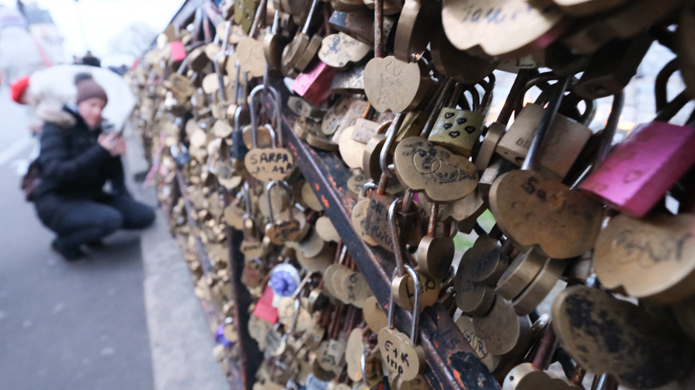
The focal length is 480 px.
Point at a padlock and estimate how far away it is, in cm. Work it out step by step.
Position in the image: (544, 201)
Endpoints: (558, 80), (558, 258)
Apparent size = 258 - 80 = 178 px
True size ≈ 7.6 cm
Depth = focal length * true size / apparent size = 480 * 7.6 / 178 = 20.5 cm
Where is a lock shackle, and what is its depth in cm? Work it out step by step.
Position in the image: (545, 124)
Endpoints: (526, 169), (564, 77)
Apparent size = sqrt((564 - 526)^2 + (169 - 77)^2) = 100 px
True size ≈ 4.3 cm
Depth = focal length * true size / apparent size = 480 * 4.3 / 100 = 20.6 cm
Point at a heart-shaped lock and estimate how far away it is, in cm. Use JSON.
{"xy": [495, 16], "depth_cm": 18.8}
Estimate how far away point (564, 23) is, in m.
0.18
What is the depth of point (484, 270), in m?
0.24
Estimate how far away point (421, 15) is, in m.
0.21
